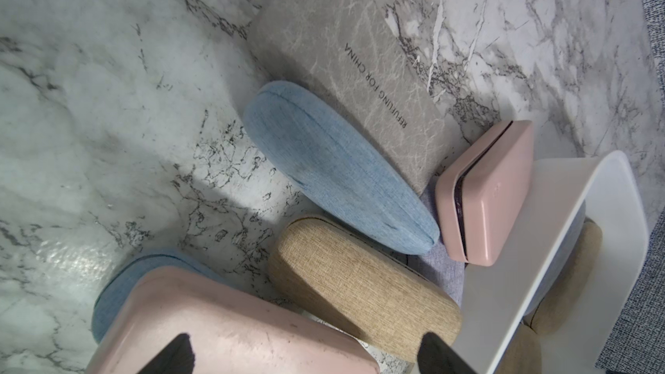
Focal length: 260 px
Does a forward move of 200 millimeters leave the gripper's fingertips short of the pink case at (484, 185)? Yes or no?
=> No
In the photo, does the pink case at (484, 185) need to be moved right or left to come in line with the stationary gripper?
=> Left
The light blue fabric case at (306, 139) stays put; if you carried the pink case at (484, 185) there, would you move it right or left across the image?
=> Left
Would the fingertips go beyond being level with the light blue fabric case at (306, 139) if the gripper moved 30 millimeters the way it points? Yes or no?
=> No
